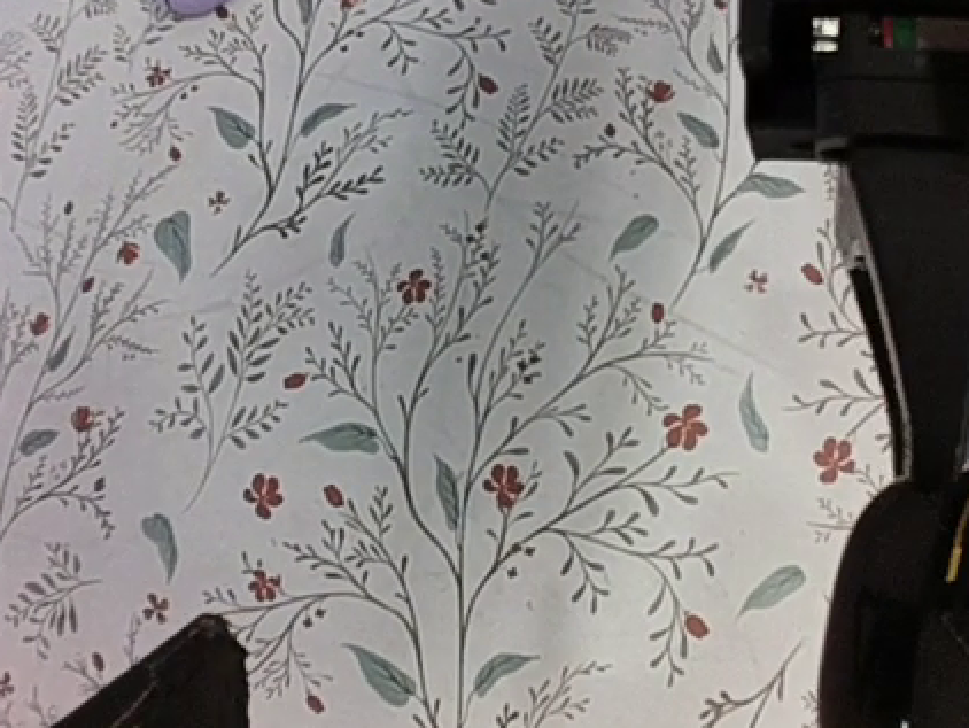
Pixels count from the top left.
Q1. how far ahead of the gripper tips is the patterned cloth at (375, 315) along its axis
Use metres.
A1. 0.211

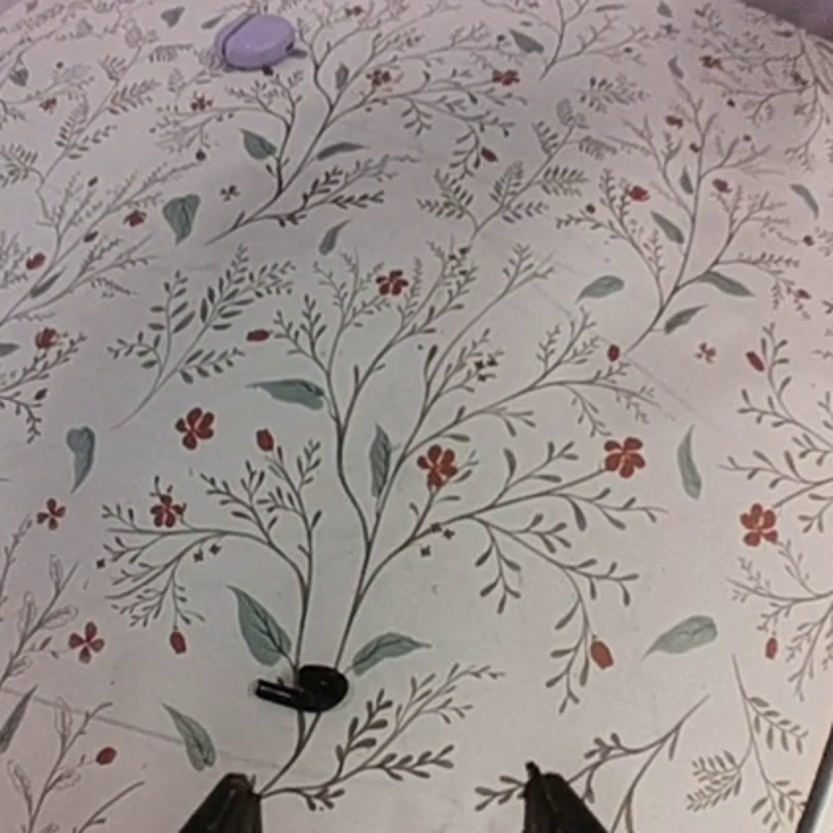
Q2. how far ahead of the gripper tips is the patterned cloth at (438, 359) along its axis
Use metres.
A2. 0.200

